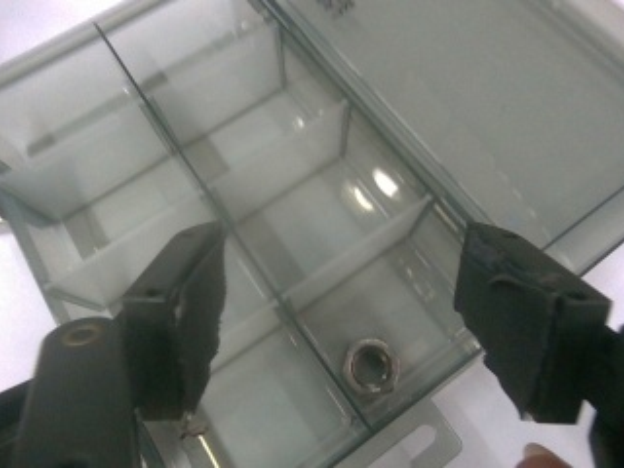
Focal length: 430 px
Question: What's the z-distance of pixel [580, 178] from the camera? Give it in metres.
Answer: 0.192

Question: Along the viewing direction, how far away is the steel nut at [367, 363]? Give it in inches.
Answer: 6.5

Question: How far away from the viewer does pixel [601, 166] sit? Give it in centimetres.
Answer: 19.4

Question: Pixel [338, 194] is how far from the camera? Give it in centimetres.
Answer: 19.0

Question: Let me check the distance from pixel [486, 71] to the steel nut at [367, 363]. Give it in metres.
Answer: 0.154

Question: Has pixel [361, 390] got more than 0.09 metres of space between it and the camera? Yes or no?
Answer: yes

